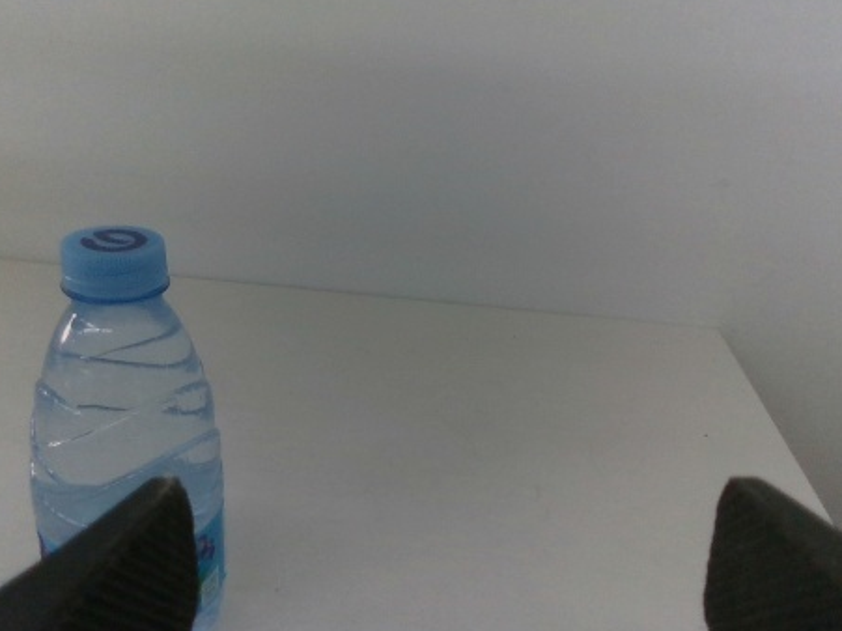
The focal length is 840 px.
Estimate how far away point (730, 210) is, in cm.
61.7
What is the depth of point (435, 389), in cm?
53.3
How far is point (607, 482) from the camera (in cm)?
45.8
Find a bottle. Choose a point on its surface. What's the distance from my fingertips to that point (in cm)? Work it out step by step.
Where the fingertips would meet: at (448, 547), depth ≈ 11.9 cm
Bottle: at (124, 430), depth ≈ 27.5 cm
Ahead = object depth − fingertip depth = 27.5 − 11.9 = 15.6 cm
Right of the fingertips ≈ -9.6 cm
Down from the fingertips ≈ 0.4 cm
Total distance = √(ahead² + right² + down²) = √(15.6² + (-9.6)² + 0.4²) = 18.3 cm
